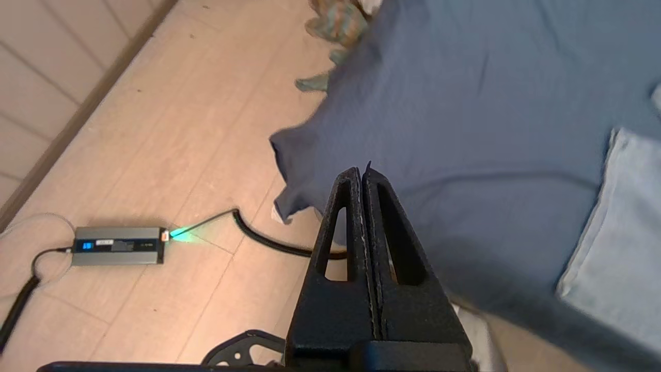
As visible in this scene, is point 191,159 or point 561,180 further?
point 191,159

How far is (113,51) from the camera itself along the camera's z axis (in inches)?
46.67

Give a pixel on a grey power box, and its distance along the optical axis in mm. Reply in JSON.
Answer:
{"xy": [117, 246], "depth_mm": 1027}

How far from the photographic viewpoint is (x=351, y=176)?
0.12 meters

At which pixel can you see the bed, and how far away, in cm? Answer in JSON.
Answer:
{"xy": [465, 78], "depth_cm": 52.6}

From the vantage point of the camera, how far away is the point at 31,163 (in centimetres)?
110.9

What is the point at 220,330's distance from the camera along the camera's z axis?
42.71 inches

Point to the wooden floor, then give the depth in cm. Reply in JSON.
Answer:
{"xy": [181, 129], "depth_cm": 121.7}

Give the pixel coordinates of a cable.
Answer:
(268, 240)

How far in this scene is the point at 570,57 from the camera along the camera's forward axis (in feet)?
1.87

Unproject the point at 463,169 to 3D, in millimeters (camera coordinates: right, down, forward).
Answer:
(193, -29, 491)

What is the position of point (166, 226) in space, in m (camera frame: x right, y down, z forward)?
(-0.561, 0.126, 1.138)

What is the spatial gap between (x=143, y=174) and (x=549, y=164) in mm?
1187

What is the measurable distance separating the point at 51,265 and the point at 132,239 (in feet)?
0.98

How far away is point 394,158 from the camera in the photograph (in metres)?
0.50

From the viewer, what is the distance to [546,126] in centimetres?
51.9

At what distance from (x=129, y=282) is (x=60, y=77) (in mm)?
686

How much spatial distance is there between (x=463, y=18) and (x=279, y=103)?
828 mm

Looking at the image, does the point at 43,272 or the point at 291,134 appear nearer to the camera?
the point at 291,134

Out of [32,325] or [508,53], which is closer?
[508,53]

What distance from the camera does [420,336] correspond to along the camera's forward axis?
71 mm
